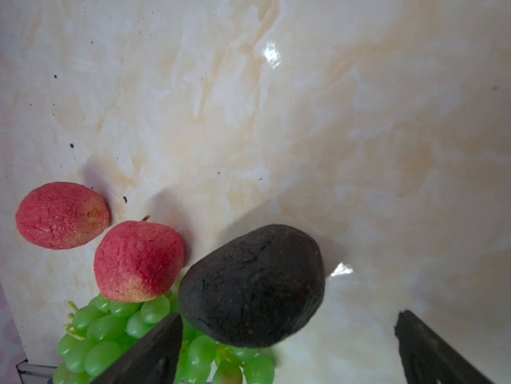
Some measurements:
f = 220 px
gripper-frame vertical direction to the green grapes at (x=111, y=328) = down
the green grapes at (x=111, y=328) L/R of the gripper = left
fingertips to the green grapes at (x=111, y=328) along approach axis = 0.04 m
